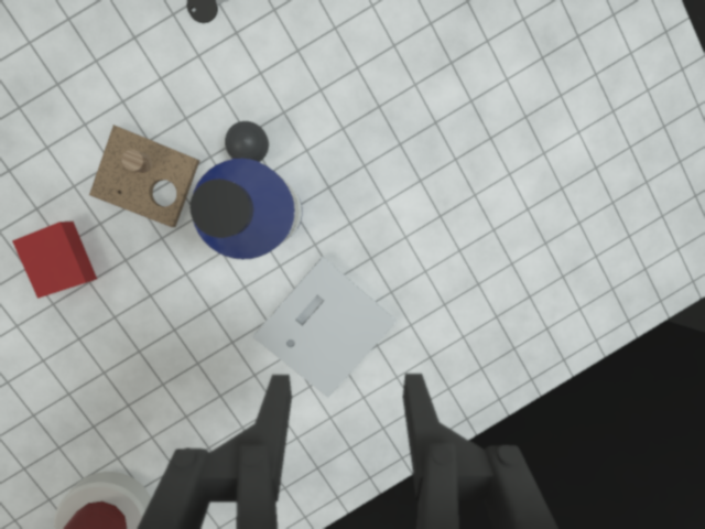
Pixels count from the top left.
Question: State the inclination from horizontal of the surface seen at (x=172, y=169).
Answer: ~0 degrees.

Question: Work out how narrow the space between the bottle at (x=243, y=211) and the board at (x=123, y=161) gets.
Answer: ~4 cm.

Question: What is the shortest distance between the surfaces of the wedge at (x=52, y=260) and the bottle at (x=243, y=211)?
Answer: ~15 cm.

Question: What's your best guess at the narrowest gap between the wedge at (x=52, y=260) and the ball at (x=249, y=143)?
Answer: ~16 cm.

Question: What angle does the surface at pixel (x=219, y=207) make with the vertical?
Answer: ~90 degrees.

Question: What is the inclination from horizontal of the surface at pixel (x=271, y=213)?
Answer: ~63 degrees.

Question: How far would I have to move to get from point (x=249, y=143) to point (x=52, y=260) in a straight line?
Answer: ~22 cm.

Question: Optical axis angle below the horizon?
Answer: ~82 degrees.

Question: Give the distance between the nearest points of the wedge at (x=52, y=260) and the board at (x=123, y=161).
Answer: ~3 cm.

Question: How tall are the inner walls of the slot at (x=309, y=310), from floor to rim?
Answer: ~1 cm.

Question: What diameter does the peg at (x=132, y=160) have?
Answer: ~2 cm.

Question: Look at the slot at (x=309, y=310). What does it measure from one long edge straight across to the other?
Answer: ~1 cm.

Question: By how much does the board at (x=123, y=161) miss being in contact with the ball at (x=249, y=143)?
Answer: ~3 cm.

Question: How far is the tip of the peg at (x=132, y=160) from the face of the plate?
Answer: ~2 cm.

